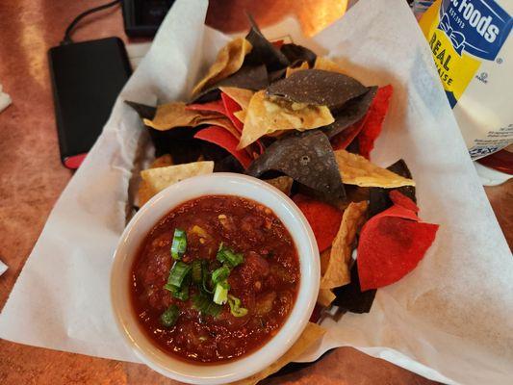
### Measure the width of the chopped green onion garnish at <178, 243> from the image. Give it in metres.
0.008

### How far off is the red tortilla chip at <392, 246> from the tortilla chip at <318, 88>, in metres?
0.108

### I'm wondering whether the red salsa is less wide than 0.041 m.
No.

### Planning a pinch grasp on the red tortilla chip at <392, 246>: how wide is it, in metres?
0.052

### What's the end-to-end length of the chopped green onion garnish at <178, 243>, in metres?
0.016

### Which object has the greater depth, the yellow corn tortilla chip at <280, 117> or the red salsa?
yellow corn tortilla chip

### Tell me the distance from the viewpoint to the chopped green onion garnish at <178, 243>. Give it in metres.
0.392

